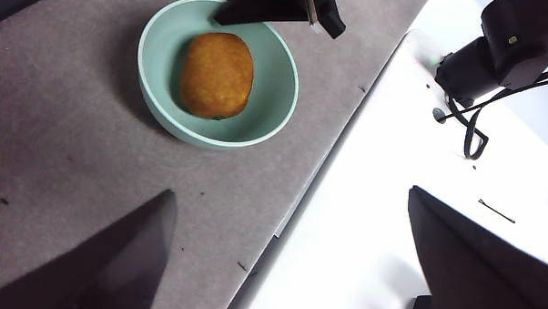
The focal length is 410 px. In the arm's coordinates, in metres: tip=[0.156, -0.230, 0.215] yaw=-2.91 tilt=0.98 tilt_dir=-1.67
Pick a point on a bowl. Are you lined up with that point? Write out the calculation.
Bowl: at (168, 35)
Going straight down, the gripper lands at: (167, 283)
Error right in the picture ≈ -0.033 m
Error up in the picture ≈ 0.169 m
Picture right, in the arm's axes = (cos(yaw), sin(yaw)) = (cos(-2.91), sin(-2.91)) = (-0.973, -0.230)
Picture up, in the arm's axes = (-sin(yaw), cos(yaw)) = (0.230, -0.973)
Move = error right × picture right + error up × picture up = -0.033 × (-0.973, -0.230) + 0.169 × (0.230, -0.973) = (0.071, -0.157) m
New position = tip + move = (0.156, -0.230) + (0.071, -0.157) = (0.227, -0.387) m
Length of the move = √(0.071² + (-0.157)²) = 0.172 m
Lined up (within 0.02 m)? 0.172 ≥ 0.02, so no
